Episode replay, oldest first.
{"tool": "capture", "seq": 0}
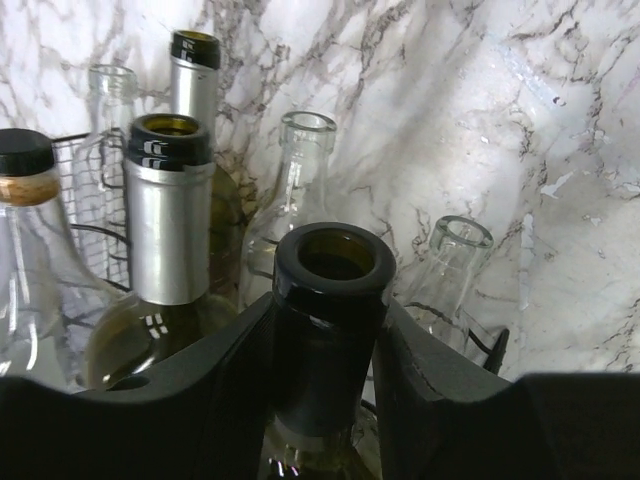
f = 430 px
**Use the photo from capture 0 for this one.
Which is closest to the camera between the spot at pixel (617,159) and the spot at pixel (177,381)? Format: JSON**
{"value": "spot at pixel (177,381)"}

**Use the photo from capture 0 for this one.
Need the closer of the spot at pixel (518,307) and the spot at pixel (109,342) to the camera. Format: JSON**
{"value": "spot at pixel (109,342)"}

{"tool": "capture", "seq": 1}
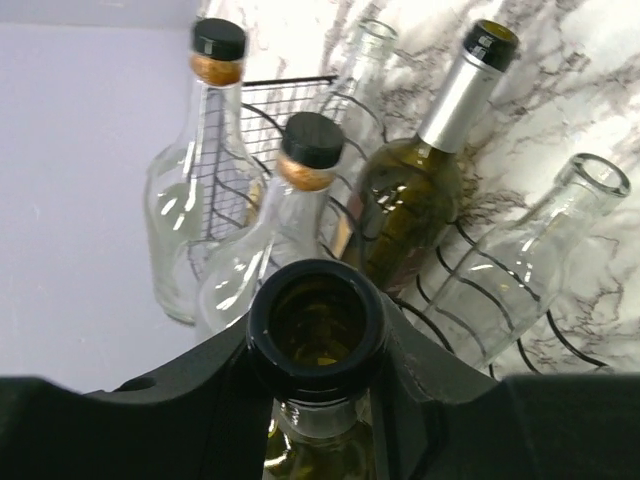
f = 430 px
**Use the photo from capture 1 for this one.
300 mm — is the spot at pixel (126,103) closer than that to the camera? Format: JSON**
{"value": false}

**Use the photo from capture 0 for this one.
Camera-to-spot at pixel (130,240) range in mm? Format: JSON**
{"value_mm": 182}

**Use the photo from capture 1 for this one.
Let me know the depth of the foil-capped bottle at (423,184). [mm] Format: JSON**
{"value_mm": 270}

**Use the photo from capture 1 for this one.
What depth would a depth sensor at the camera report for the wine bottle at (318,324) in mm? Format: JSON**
{"value_mm": 122}

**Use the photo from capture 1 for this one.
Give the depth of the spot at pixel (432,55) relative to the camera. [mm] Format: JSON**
{"value_mm": 314}

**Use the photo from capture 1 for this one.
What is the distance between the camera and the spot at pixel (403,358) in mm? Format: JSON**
{"value_mm": 86}

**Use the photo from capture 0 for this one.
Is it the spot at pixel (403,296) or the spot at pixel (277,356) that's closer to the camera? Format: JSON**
{"value": "spot at pixel (277,356)"}

